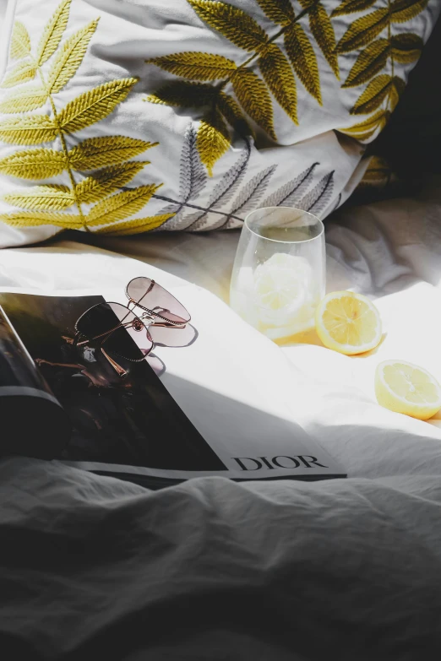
For the lemon half near (348, 322), the width is 6.4 centimeters.
Taking its longest dimension, the tinted sunglasses lens near (116, 332) measures about 6.1 centimeters.
The lemon slice in glass near (281, 287) is approximately 6.5 centimeters in width.
In camera coordinates, the lemon slice in glass near (281, 287) has a depth of 80.5 centimeters.
